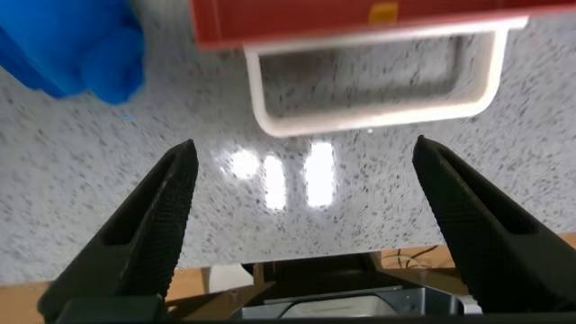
Let me check the distance from the blue cloth at column 72, row 45 to the spot at column 56, row 89.
4.8cm
Let me check the distance from the spot at column 558, row 73 to the handle at column 373, row 112.
15.4cm
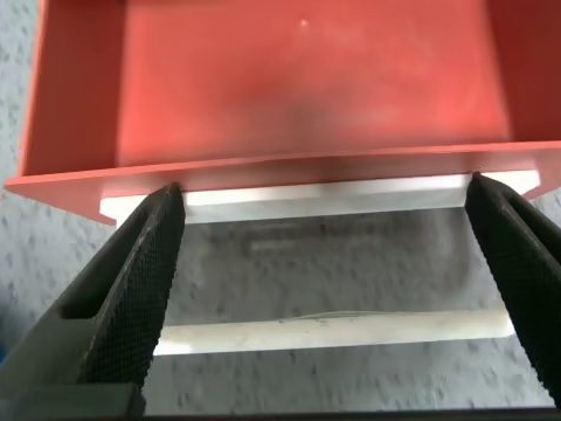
Let me check the distance from the spot at column 96, row 342 to the spot at column 115, row 195.
7.1cm
Let me check the distance from the spot at column 21, row 331 to the spot at column 521, row 266.
20.4cm
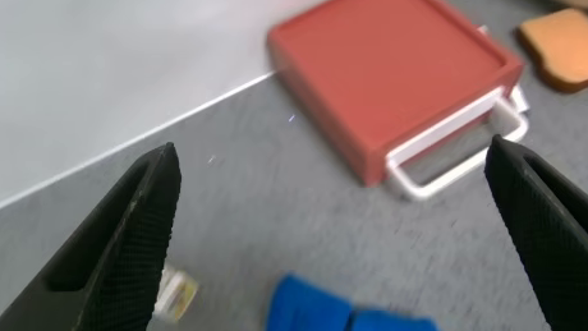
Let me check the distance from the drawer at column 391, row 51 to the spot at column 10, row 192.
49.4cm
Let me check the distance from the spot at column 520, row 129 to the spot at column 42, row 200.
56.6cm
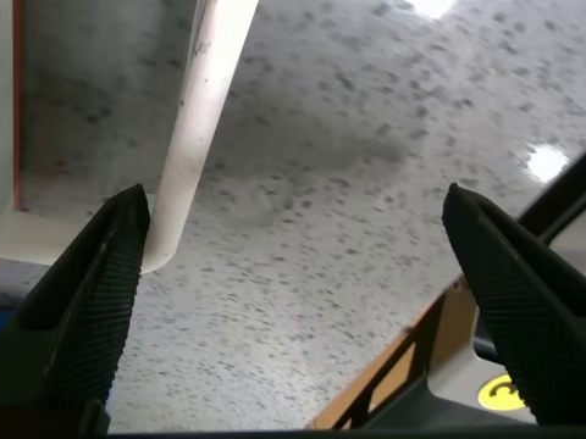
Let me check the distance from the spot at column 148, row 27 to the spot at column 171, row 327.
13.7cm
Let me check the distance from the spot at column 132, row 354 to the spot at column 466, row 53.
19.9cm
